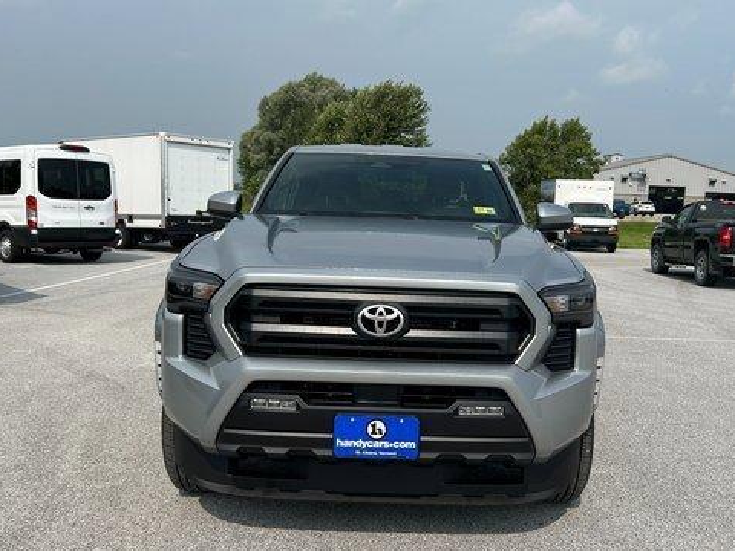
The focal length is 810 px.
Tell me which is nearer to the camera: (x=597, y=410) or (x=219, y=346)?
(x=219, y=346)

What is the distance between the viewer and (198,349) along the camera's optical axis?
331cm

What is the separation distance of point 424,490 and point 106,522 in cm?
141

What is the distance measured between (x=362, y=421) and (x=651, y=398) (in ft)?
12.2

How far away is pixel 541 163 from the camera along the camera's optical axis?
6408 cm

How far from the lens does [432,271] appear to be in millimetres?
3196

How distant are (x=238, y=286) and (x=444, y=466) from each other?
1067 mm

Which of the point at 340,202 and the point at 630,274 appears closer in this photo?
the point at 340,202

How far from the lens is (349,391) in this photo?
314 cm

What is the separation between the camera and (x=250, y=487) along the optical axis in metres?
3.25

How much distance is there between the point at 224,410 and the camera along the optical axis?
314cm

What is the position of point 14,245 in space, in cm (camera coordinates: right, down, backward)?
(-739, -63, -1743)

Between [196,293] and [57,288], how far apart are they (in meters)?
10.5

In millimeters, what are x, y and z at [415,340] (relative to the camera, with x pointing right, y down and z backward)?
(188, 252, -3145)

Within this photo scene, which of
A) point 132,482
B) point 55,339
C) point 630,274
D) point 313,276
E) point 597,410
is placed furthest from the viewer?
point 630,274

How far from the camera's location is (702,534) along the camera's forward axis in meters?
3.48

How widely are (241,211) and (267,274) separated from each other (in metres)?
1.72

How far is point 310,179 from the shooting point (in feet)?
16.1

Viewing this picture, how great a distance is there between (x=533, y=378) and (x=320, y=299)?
34.9 inches

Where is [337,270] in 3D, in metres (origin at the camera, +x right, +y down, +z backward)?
(-0.12, -0.02, -3.19)

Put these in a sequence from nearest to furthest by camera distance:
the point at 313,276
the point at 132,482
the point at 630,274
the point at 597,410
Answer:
the point at 313,276 → the point at 132,482 → the point at 597,410 → the point at 630,274

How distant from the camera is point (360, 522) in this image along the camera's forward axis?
140 inches

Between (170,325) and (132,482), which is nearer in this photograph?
(170,325)
